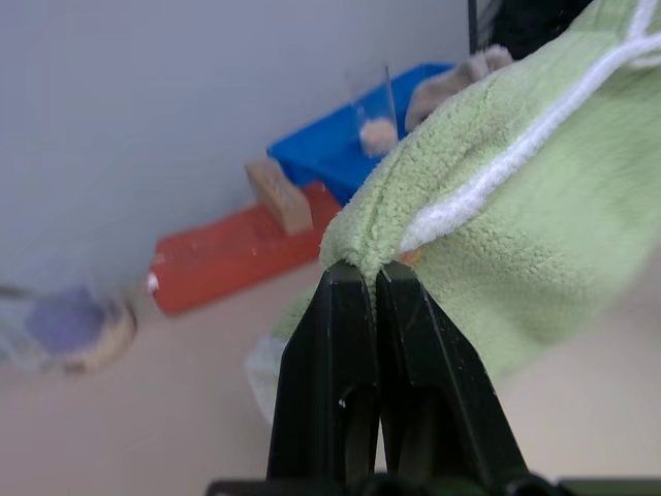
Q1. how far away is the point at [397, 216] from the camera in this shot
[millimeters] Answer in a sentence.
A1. The camera is separated from the point at [397, 216] by 93mm.

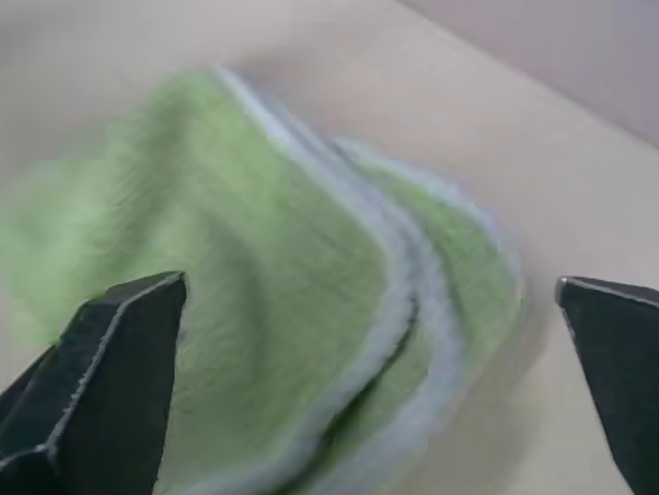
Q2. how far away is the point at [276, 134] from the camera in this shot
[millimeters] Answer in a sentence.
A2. The camera is separated from the point at [276, 134] by 214mm.

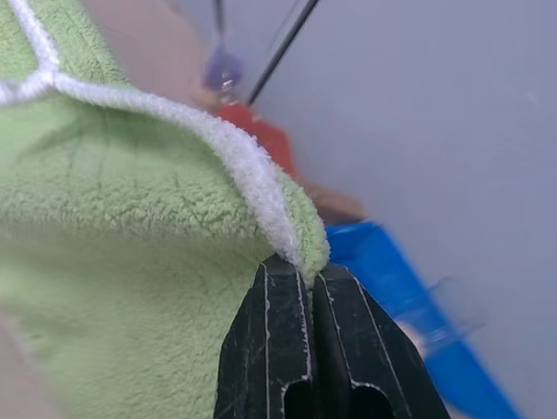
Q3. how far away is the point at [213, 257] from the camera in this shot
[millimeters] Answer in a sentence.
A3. The camera is separated from the point at [213, 257] by 103mm.

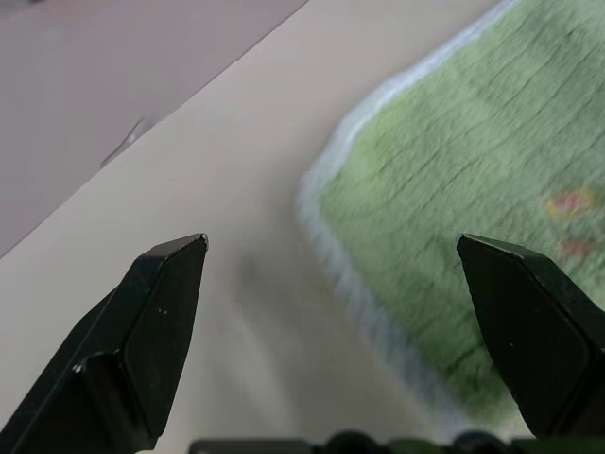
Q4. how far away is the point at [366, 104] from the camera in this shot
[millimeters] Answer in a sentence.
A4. The camera is separated from the point at [366, 104] by 163mm.

